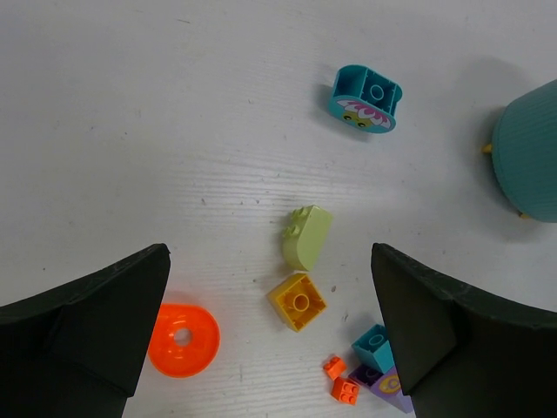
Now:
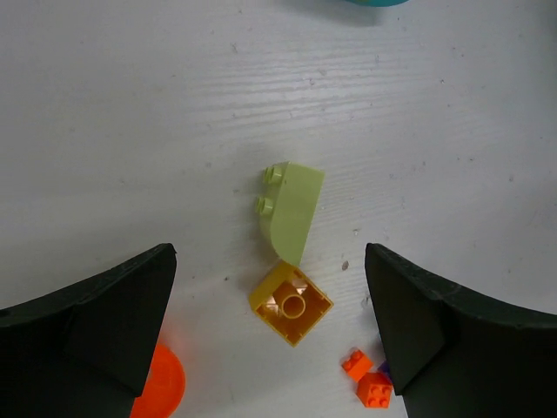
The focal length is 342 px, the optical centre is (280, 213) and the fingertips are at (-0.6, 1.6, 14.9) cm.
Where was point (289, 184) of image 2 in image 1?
[312, 218]
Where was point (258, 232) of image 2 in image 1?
[281, 252]
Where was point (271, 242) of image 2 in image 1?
[295, 254]
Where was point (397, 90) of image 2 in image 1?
[375, 181]
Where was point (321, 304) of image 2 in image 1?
[319, 304]
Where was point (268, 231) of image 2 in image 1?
[294, 246]
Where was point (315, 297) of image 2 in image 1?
[316, 298]
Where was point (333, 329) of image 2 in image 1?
[320, 336]
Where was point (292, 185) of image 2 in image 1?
[314, 219]
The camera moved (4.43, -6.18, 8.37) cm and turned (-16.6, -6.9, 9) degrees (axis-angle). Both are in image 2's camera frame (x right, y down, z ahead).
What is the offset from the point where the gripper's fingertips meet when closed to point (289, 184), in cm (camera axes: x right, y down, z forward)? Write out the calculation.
Same point in image 1: (312, 218)
Lens distortion: small
Corrected for the turn = (312, 218) rotated by (16.6, 6.9, -9) degrees = (349, 107)
Disparity in y = 107 - 184 = -77 px
Pixels from centre = 107 - 213 = -106 px
Depth = (focal length · move down - pixels from centre · move ahead) / disparity = (342 · (-6.18) - (-106) · 8.37) / (-77) = (-2113.56 - (-887.22)) / (-77) = -1226.34 / (-77) = 15.9 cm
Right of the camera = (x - centre x) · depth / focal length = (289 - 280) · 15.9 / 342 = 0.4 cm
Down from the camera = (y - centre y) · depth / focal length = (184 - 213) · 15.9 / 342 = -1.3 cm
Offset = (right, down, depth) - fingertips = (0.4, -1.3, 15.9) - (-0.6, 1.6, 14.9) = (1.0, -2.9, 1.0) cm
Between the fingers? no
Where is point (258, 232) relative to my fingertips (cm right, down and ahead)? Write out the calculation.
Same point in image 1: (281, 252)
Lens distortion: small
Corrected for the turn = (281, 252) rotated by (16.6, 6.9, -9) degrees = (321, 148)
Disparity in y = 148 - 232 = -84 px
Pixels from centre = 148 - 213 = -65 px
Depth = (focal length · move down - pixels from centre · move ahead) / disparity = (342 · (-6.18) - (-65) · 8.37) / (-84) = (-2113.56 - (-544.05)) / (-84) = -1569.51 / (-84) = 18.7 cm
Right of the camera = (x - centre x) · depth / focal length = (258 - 280) · 18.7 / 342 = -1.2 cm
Down from the camera = (y - centre y) · depth / focal length = (232 - 213) · 18.7 / 342 = 1.0 cm
Offset = (right, down, depth) - fingertips = (-1.2, 1.0, 18.7) - (-0.6, 1.6, 14.9) = (-0.6, -0.6, 3.8) cm
Between the fingers? no
